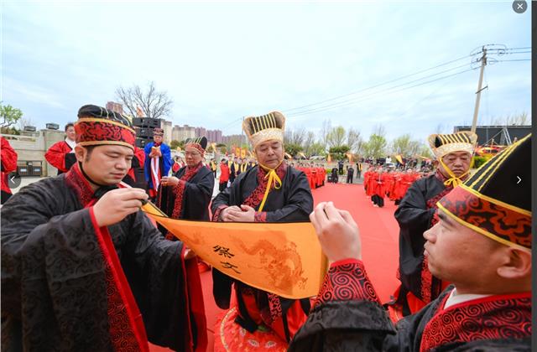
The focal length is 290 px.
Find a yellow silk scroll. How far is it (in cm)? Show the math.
Location: (256, 251)
Edge pixels: (142, 208), (325, 273)
Size in pixels = √((325 − 142)² + (273 − 208)²) = 194 px
Physical size ≈ 75.2 cm
Distance = focal length × physical size / size in pixels = 290 × 75.2 / 194 = 112.4 cm
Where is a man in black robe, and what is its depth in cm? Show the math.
Location: (263, 205)
Edge pixels: (255, 338), (270, 113)
Size in pixels = √((270 − 255)² + (338 − 113)²) = 225 px
Physical size ≈ 138.8 cm
Distance = focal length × physical size / size in pixels = 290 × 138.8 / 225 = 178.9 cm
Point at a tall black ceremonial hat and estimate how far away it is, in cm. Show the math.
Location: (497, 197)
Edge pixels: (480, 232), (529, 134)
Size in pixels = √((529 − 480)² + (232 − 134)²) = 110 px
Physical size ≈ 26.6 cm
Distance = focal length × physical size / size in pixels = 290 × 26.6 / 110 = 70.1 cm
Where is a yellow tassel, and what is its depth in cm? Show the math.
Location: (270, 183)
Edge pixels: (262, 210), (279, 162)
Size in pixels = √((279 − 262)² + (210 − 162)²) = 51 px
Physical size ≈ 32.3 cm
Distance = focal length × physical size / size in pixels = 290 × 32.3 / 51 = 183.7 cm
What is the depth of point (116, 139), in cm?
123.0
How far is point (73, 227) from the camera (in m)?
0.988
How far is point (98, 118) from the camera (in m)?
1.227
